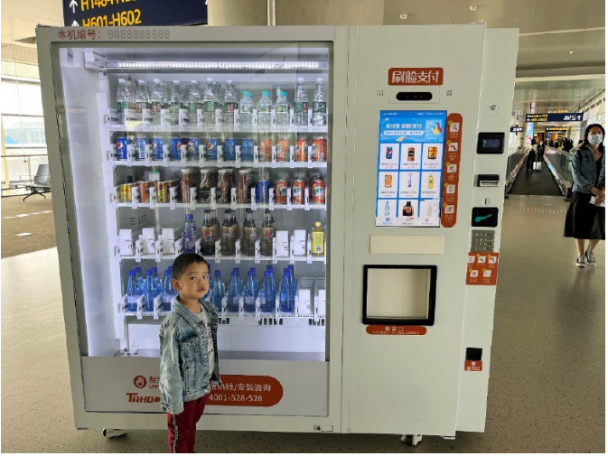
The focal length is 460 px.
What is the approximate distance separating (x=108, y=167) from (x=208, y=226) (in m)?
0.64

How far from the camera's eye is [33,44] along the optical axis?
10.8 meters

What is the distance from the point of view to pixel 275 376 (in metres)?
2.41

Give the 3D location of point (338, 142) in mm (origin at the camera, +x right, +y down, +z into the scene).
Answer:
(158, -395, 2129)

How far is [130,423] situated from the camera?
8.19 feet

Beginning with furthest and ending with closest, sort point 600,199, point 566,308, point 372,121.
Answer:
point 600,199 > point 566,308 > point 372,121

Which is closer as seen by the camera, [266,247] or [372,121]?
[372,121]

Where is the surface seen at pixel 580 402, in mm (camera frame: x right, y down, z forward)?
(1755, 1107, 2939)

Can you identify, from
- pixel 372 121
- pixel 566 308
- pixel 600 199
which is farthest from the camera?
pixel 600 199

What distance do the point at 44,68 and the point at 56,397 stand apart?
2.09 metres

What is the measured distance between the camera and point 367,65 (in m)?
2.08

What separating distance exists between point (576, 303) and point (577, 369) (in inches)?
58.9

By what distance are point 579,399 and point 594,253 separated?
14.6ft

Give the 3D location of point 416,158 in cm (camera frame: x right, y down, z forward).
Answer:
(52, -32, 215)

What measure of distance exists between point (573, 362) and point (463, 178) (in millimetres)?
2198

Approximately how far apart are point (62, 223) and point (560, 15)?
8915 millimetres

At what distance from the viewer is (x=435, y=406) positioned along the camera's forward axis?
7.92 feet

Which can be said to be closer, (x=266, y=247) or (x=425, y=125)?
(x=425, y=125)

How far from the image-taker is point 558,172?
16368 mm

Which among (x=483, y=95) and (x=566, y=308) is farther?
(x=566, y=308)

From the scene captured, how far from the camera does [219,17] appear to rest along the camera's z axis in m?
3.72

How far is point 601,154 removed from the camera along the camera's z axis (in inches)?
216

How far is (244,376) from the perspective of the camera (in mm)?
2424
